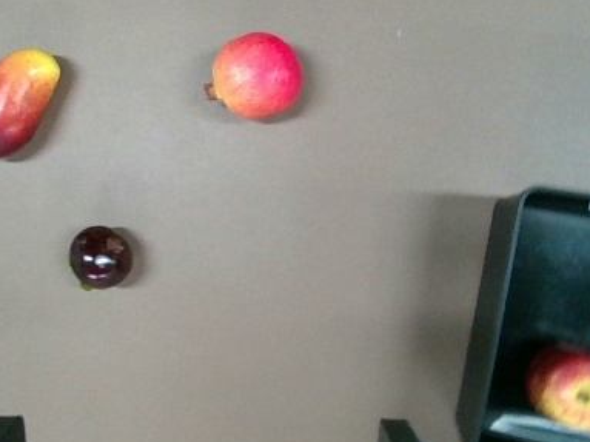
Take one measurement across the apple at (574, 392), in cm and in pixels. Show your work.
Actual span ≈ 6.2 cm
Edge pixels: (566, 423), (587, 351)
Apparent span = √((587 − 566)² + (423 − 351)²) = 75 px
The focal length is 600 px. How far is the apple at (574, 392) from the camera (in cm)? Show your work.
Depth = focal length × actual span / apparent span = 600 × 6.2 / 75 = 49.6 cm
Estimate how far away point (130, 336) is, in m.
0.61
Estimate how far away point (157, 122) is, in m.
0.59
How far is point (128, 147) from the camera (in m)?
0.60
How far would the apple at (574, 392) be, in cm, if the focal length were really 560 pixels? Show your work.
Depth = focal length × actual span / apparent span = 560 × 6.2 / 75 = 46.3 cm
